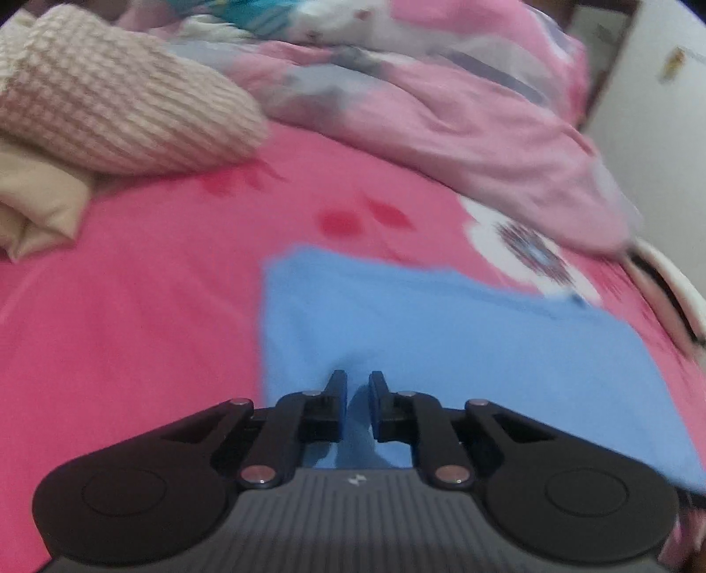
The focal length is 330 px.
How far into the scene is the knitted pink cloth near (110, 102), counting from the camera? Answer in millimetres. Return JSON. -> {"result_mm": 163}
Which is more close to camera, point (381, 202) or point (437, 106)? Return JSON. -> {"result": "point (381, 202)"}
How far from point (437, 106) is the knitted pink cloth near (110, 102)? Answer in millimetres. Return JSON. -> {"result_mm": 468}
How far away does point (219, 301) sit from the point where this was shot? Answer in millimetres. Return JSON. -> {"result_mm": 183}
